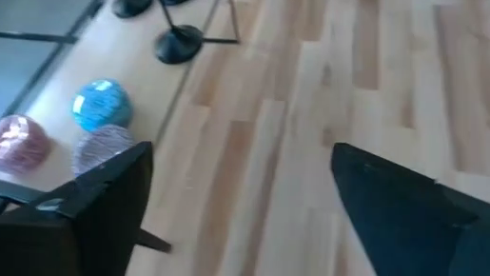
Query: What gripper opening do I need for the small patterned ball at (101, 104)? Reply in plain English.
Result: I'd estimate 6.0 cm.
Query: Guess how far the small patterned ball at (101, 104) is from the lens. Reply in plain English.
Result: I'd estimate 33.0 cm.
